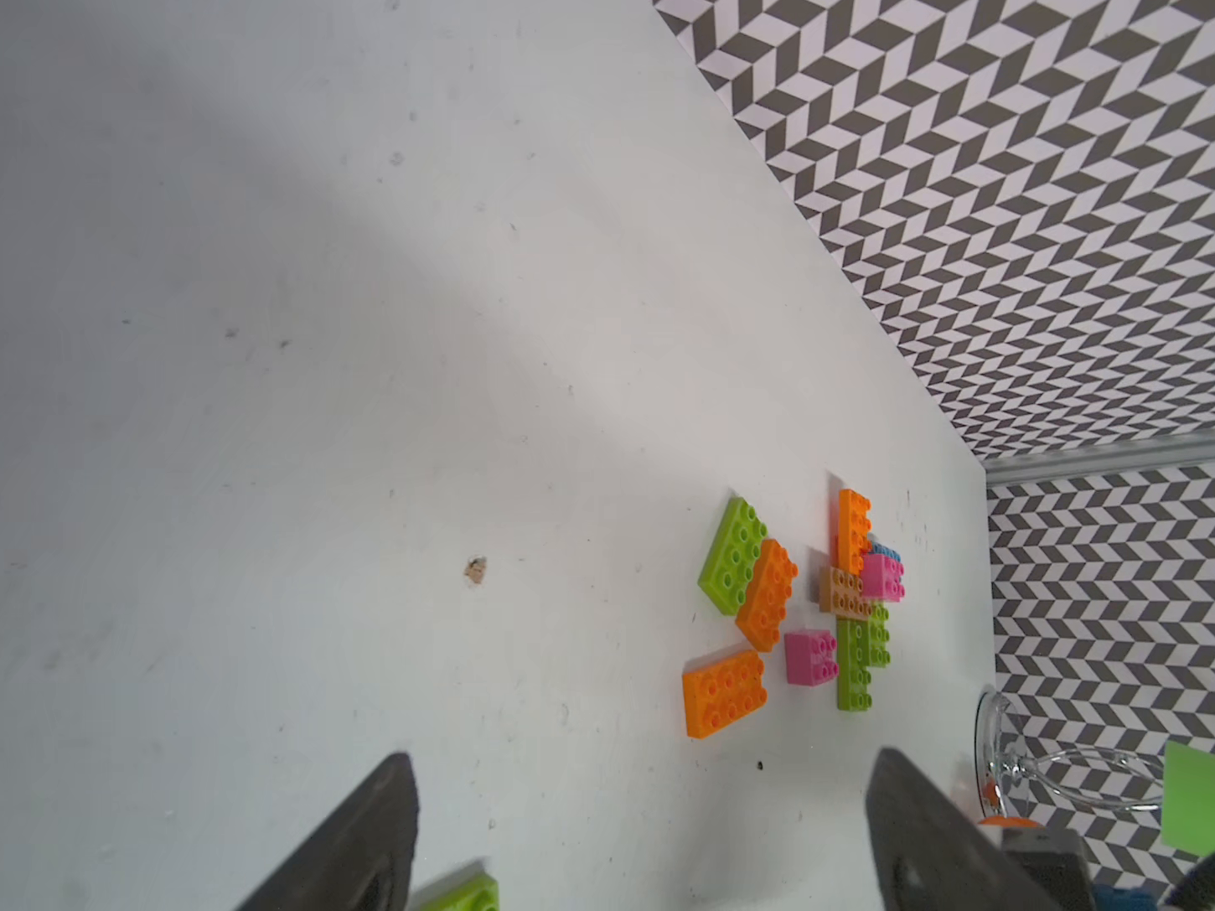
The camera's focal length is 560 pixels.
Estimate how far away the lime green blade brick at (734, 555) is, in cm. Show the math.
Actual span ≈ 6.5 cm
Endpoints: (715, 605), (753, 509)
Span in the image = √((753 - 715)² + (605 - 509)²) = 103 px
Depth = focal length · actual span / span in the image = 560 · 6.5 / 103 = 35.3 cm
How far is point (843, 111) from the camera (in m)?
0.446
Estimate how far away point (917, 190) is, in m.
0.496
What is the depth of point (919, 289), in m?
0.596
